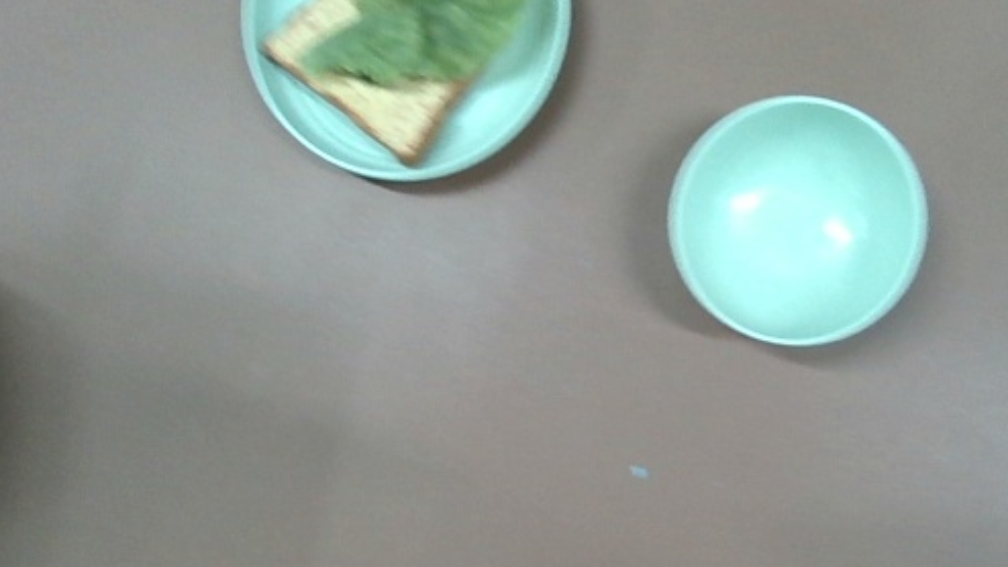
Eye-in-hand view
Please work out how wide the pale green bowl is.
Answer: About 13.9 cm, judging by the image.
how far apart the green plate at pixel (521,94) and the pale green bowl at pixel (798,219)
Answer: Looks like 18.4 cm.
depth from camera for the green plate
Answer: About 48.0 cm.
